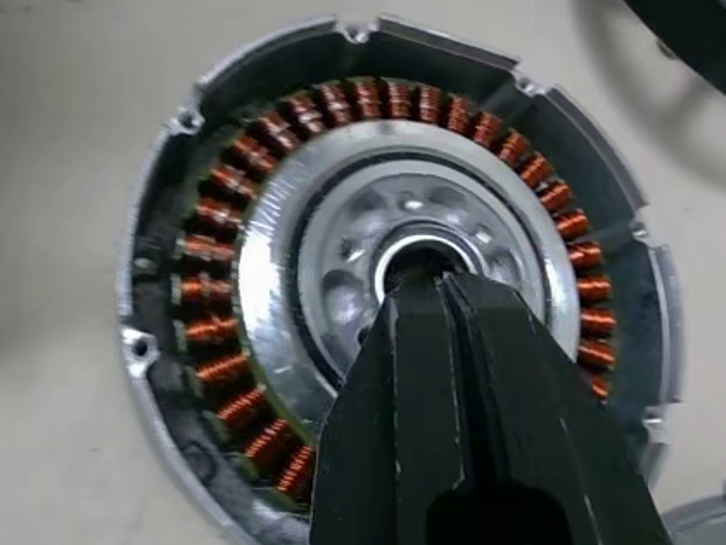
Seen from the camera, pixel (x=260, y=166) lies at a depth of 4.3 inches.
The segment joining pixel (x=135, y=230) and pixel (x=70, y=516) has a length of 1.7 inches.
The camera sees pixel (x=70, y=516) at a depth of 4.0 inches.
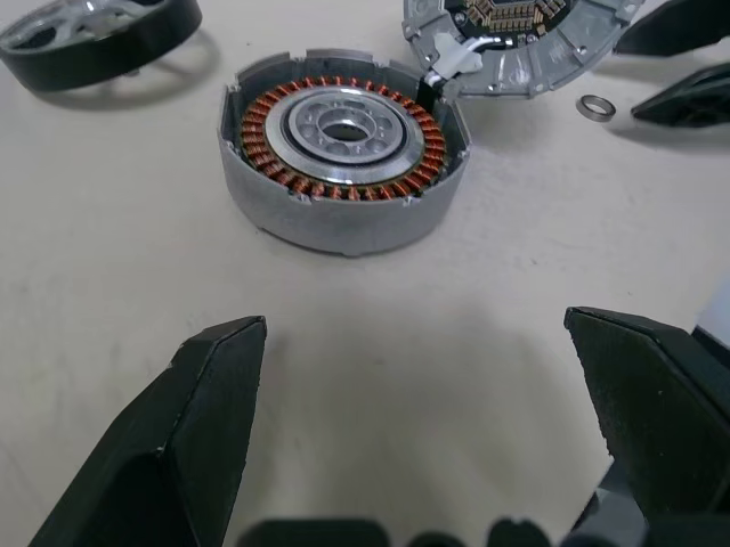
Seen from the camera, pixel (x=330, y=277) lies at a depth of 6.1 inches.
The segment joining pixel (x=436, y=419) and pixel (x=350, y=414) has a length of 1.0 inches.
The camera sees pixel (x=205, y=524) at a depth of 2.6 inches.
